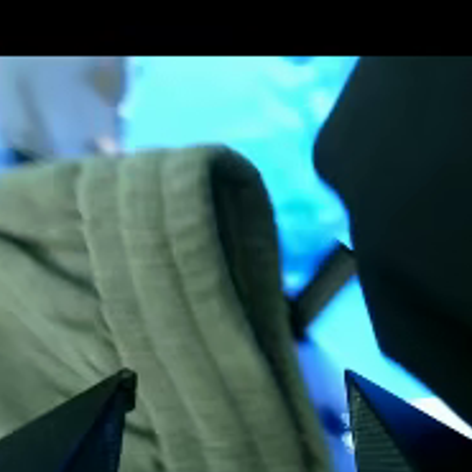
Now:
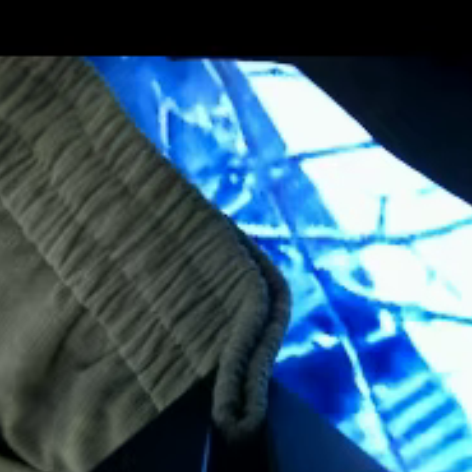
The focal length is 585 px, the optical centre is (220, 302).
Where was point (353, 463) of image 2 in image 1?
on the gripper
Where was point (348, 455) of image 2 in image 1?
on the gripper
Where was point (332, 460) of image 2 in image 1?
on the gripper
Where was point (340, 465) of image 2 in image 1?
on the gripper
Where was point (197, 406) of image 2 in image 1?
on the gripper
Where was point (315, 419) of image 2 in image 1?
on the gripper
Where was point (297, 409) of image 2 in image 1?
on the gripper
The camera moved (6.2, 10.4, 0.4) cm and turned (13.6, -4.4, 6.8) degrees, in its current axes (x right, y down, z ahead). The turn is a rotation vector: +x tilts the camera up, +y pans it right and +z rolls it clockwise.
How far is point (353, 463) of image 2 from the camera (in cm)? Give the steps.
Match in image 1: it moves with the camera, so can't triangulate
Depth ≈ 11.0 cm
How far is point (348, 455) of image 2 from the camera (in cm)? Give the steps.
Match in image 1: it moves with the camera, so can't triangulate
Depth ≈ 11.3 cm
